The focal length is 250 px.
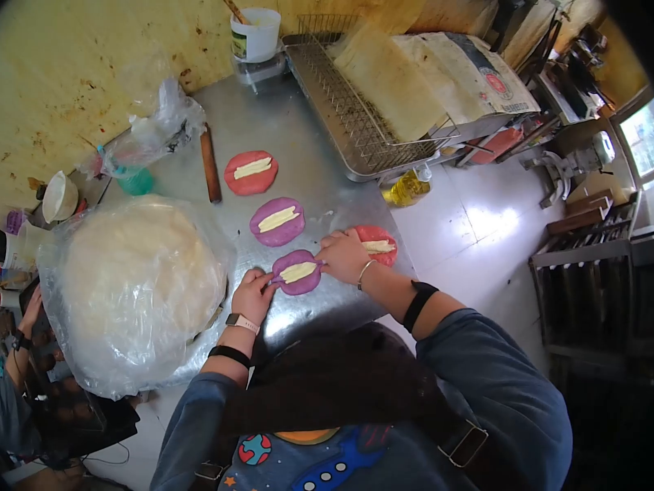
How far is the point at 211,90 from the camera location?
613 mm

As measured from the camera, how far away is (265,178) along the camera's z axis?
1.840 feet

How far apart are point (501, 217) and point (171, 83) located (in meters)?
2.091

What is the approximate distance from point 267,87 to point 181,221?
0.461m

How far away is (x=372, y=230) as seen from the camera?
1.800 ft

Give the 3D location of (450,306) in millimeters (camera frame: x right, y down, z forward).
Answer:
(189, 92, 341)

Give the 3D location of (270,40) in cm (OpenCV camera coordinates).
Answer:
(-12.4, -50.5, 45.6)

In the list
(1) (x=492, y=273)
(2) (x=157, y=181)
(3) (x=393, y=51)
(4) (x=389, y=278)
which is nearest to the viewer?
(4) (x=389, y=278)

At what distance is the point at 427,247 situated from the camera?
140.8 centimetres

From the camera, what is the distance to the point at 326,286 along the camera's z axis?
1.777ft

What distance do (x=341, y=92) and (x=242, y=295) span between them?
1.818 ft

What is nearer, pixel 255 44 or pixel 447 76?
pixel 255 44

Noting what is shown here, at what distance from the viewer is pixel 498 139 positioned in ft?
3.583

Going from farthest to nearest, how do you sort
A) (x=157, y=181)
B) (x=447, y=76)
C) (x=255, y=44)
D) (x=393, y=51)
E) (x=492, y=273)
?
(x=492, y=273), (x=447, y=76), (x=157, y=181), (x=393, y=51), (x=255, y=44)

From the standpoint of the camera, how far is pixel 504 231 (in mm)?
1543

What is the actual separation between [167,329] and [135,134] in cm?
50.9

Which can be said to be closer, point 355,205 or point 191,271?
point 191,271

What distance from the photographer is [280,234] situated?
532 millimetres

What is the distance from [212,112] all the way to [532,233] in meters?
2.315

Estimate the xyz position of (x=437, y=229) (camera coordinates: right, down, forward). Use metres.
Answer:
(0.684, -0.093, 1.440)

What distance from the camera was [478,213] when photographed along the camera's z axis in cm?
152.7

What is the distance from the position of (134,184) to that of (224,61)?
1.483ft

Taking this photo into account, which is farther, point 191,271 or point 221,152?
point 221,152
